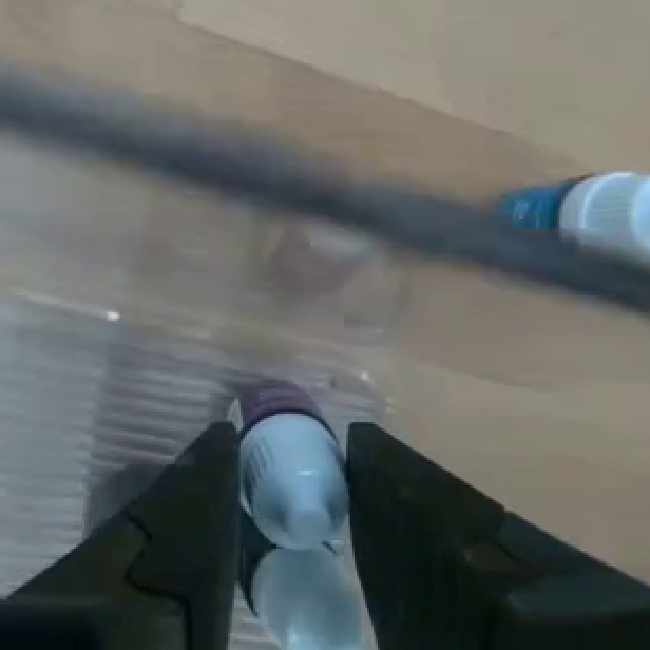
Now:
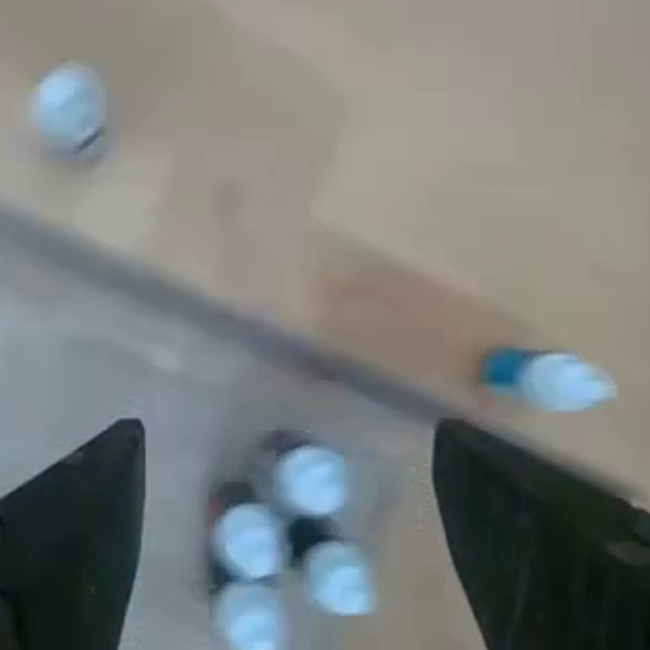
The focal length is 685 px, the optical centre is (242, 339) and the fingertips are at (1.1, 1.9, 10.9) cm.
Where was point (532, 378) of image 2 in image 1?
[588, 222]
